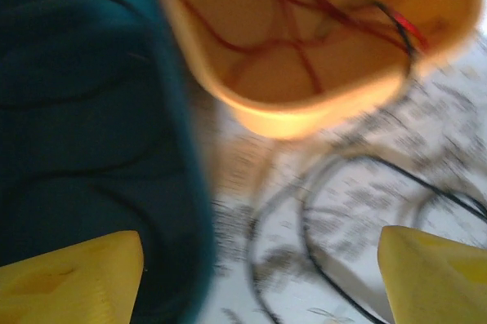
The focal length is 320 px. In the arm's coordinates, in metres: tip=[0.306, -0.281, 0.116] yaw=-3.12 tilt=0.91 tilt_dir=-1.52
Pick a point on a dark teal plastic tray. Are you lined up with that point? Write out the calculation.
Dark teal plastic tray: at (71, 95)
Spot straight below the gripper: (267, 263)
Offset right in the picture ≈ -0.141 m
Offset up in the picture ≈ 0.115 m
Picture right, in the arm's axes = (cos(yaw), sin(yaw)) = (cos(-3.12), sin(-3.12)) = (-1.000, -0.022)
Picture up, in the arm's axes = (-sin(yaw), cos(yaw)) = (0.022, -1.000)
Move = offset right × picture right + offset up × picture up = -0.141 × (-1.000, -0.022) + 0.115 × (0.022, -1.000) = (0.144, -0.112) m
New position = tip + move = (0.306, -0.281) + (0.144, -0.112) = (0.450, -0.393) m
Distance to move = √(0.144² + (-0.112)²) = 0.182 m
Lined up (within 0.02 m)? 0.182 ≥ 0.02, so no
